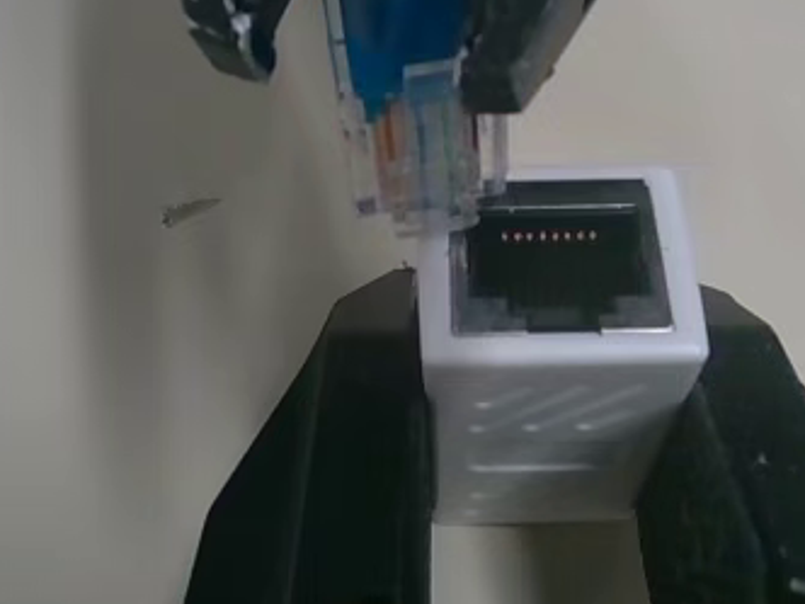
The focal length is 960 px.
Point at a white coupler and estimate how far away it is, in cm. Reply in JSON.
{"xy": [563, 333], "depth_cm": 7.0}
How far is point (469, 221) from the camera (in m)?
0.073
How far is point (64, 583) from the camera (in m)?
0.090
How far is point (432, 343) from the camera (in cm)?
7.0
